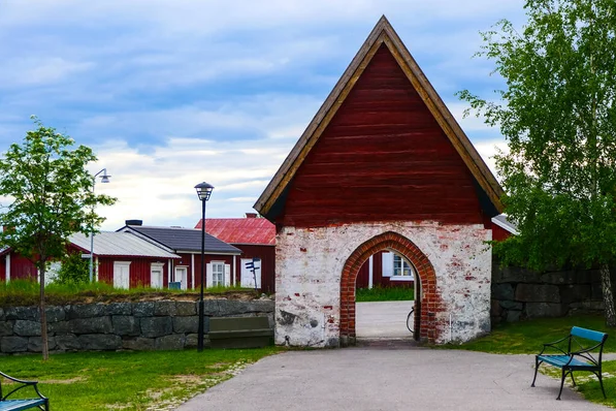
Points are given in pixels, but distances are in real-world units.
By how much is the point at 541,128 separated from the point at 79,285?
12743mm

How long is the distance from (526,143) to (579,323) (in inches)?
176

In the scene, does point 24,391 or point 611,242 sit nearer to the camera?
point 24,391

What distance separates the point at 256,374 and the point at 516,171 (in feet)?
28.0

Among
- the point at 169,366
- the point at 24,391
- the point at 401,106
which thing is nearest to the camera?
the point at 24,391

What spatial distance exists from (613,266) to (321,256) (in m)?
7.20

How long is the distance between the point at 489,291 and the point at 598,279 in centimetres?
289

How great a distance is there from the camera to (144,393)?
13.9 m

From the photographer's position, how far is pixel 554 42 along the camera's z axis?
20200 millimetres

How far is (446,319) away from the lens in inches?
813

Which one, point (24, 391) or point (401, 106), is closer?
point (24, 391)

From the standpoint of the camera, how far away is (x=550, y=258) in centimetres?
2007

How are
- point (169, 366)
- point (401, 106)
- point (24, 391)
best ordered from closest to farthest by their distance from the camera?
point (24, 391), point (169, 366), point (401, 106)

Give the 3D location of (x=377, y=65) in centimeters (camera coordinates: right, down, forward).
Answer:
(170, -343, 2116)

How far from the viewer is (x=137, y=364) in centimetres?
1860

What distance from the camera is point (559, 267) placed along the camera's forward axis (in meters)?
21.2

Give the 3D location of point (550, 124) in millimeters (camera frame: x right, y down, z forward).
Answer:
(5660, -1891, 20137)

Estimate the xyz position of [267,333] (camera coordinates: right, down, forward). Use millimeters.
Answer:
(-989, 3133, 21219)

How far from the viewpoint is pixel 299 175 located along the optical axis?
70.0ft

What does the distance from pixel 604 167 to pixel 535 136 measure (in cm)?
172

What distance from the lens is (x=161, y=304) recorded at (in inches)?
850

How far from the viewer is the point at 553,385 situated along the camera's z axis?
13959 mm

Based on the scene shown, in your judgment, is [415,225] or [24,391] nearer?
[24,391]
